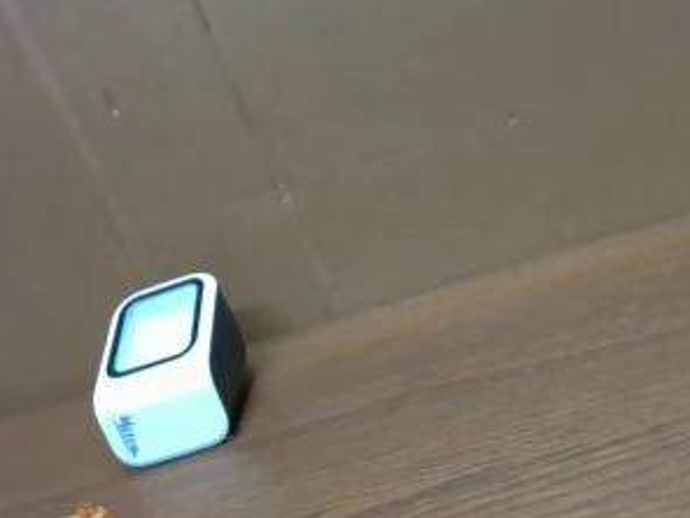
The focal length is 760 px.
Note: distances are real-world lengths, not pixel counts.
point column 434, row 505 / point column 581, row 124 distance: 328 mm.
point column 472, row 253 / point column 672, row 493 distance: 322 mm.
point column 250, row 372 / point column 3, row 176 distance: 264 mm.
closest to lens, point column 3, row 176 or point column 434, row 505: Point column 434, row 505.
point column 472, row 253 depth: 630 mm.
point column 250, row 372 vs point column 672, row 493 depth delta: 307 mm.
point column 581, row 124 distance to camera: 577 mm.
